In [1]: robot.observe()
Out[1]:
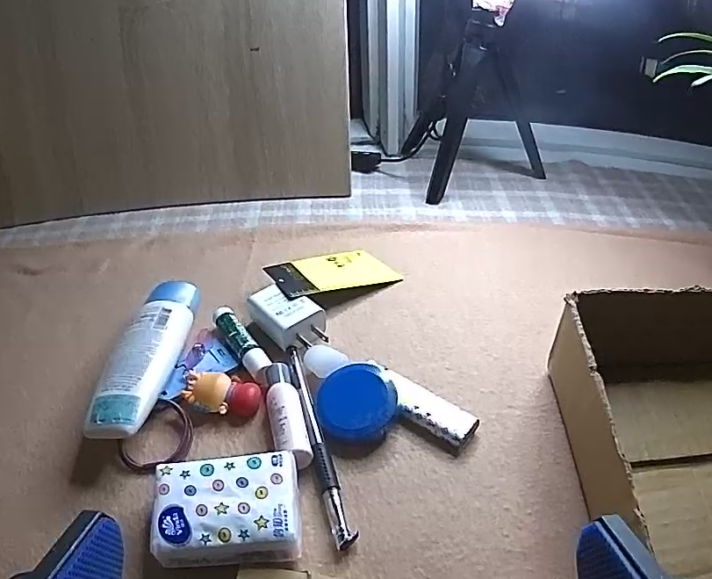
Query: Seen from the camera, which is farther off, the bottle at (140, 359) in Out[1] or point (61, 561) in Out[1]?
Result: Between point (61, 561) in Out[1] and the bottle at (140, 359) in Out[1], the one that lies farther from the camera is the bottle at (140, 359) in Out[1].
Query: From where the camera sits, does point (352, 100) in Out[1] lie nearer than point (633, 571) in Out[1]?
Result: no
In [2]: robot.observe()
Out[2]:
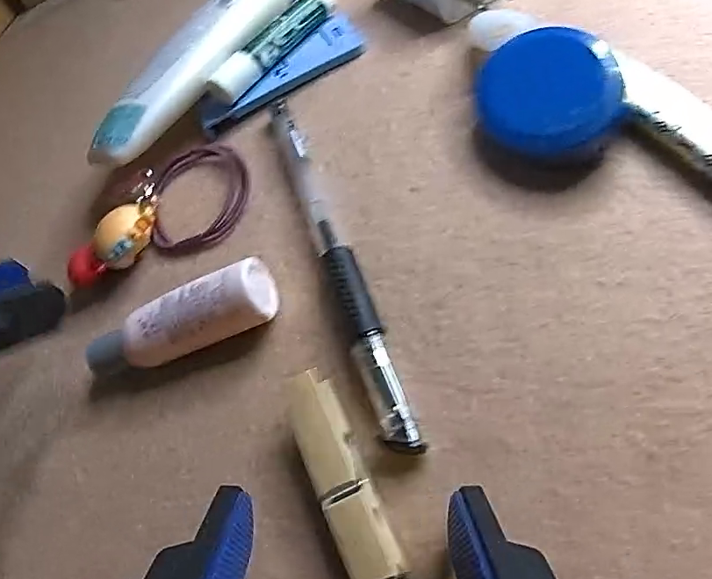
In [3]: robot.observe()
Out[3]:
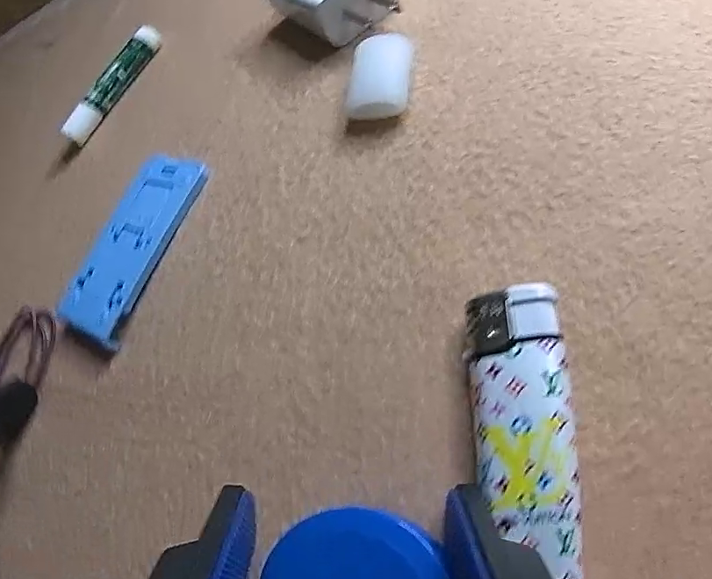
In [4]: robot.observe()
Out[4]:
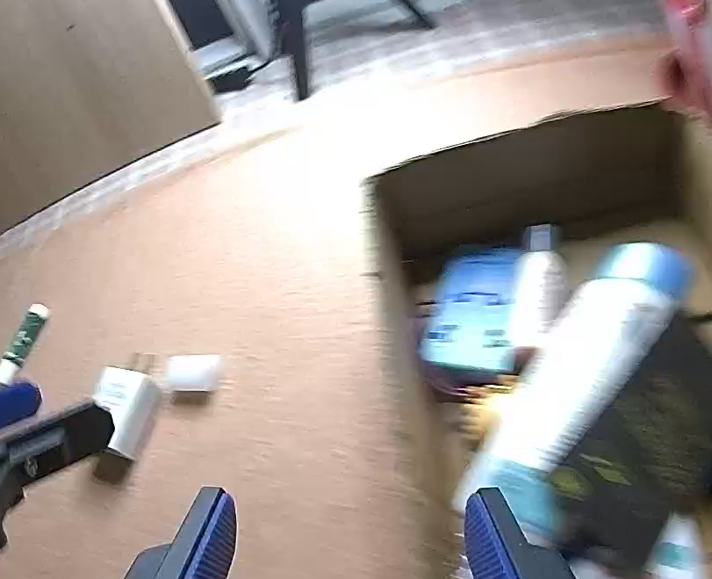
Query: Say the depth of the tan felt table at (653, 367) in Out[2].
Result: Looking through the camera, the tan felt table at (653, 367) in Out[2] is about 5.0 in away.
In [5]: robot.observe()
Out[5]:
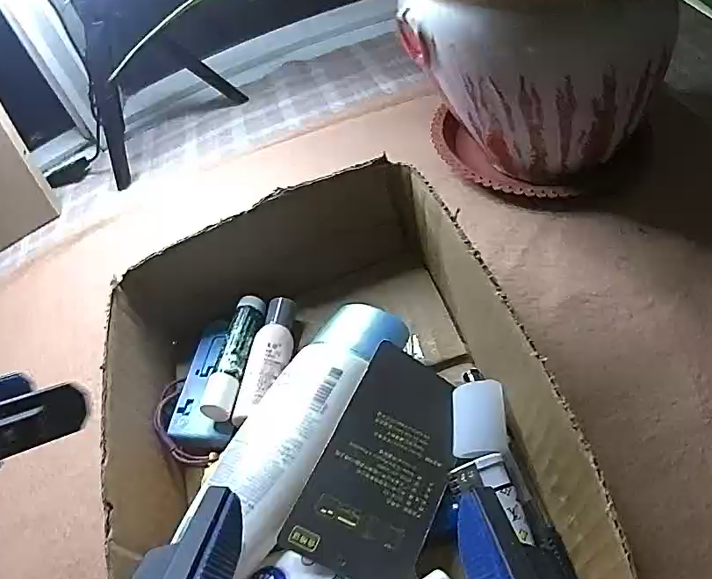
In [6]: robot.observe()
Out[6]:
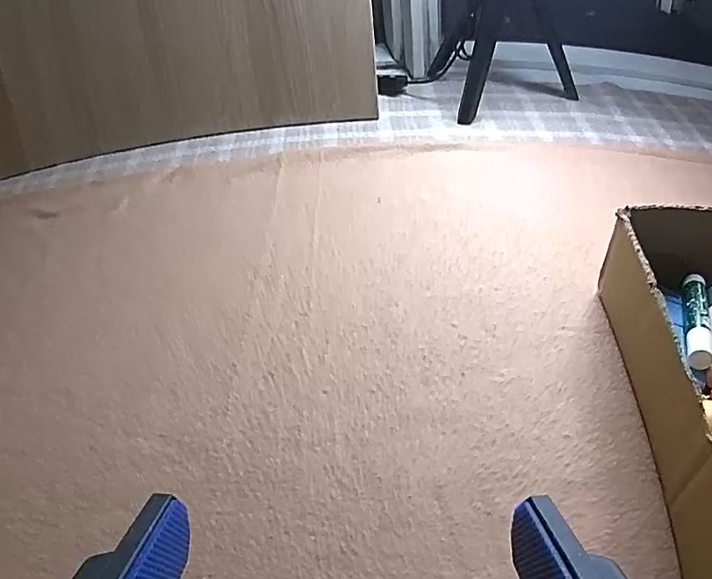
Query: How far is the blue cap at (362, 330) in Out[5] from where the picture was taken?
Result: Measured from the camera, the blue cap at (362, 330) in Out[5] is 9.5 in away.
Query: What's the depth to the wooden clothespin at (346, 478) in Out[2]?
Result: Relative to the camera, the wooden clothespin at (346, 478) in Out[2] sits at a depth of 5.3 in.
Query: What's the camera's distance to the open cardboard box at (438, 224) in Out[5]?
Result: The camera's distance to the open cardboard box at (438, 224) in Out[5] comes out to 10.0 in.
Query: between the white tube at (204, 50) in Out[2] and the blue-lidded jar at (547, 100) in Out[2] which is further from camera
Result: Between the white tube at (204, 50) in Out[2] and the blue-lidded jar at (547, 100) in Out[2], the more distant from the lens is the white tube.
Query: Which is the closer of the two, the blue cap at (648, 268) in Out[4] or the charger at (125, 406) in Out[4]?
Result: Measured from the camera, the closer of the blue cap at (648, 268) in Out[4] and the charger at (125, 406) in Out[4] is the blue cap.
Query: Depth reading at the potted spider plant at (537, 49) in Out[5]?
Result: The potted spider plant at (537, 49) in Out[5] has a depth from the camera of 9.0 in.
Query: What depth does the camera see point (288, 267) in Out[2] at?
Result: Point (288, 267) in Out[2] lies at roughly 7.1 in from the camera.
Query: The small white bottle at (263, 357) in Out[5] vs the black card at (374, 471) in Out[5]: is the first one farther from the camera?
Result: yes
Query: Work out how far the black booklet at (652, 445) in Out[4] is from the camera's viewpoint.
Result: The range from the camera to the black booklet at (652, 445) in Out[4] is 6.4 in.
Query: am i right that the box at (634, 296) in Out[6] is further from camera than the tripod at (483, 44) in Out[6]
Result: no
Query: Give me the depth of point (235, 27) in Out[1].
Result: From the lens, point (235, 27) in Out[1] is about 18.0 in away.
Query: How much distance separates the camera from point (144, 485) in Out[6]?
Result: Along the camera's viewing axis, point (144, 485) in Out[6] is 10.1 in out.
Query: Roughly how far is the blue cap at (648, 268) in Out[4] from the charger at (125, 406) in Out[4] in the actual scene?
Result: From the blue cap at (648, 268) in Out[4] to the charger at (125, 406) in Out[4] it is 10.8 in.
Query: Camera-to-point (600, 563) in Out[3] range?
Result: Relative to the camera, point (600, 563) in Out[3] sits at a depth of 4.1 in.
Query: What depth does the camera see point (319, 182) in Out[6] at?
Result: The estimated depth of point (319, 182) in Out[6] from the camera is 16.8 in.
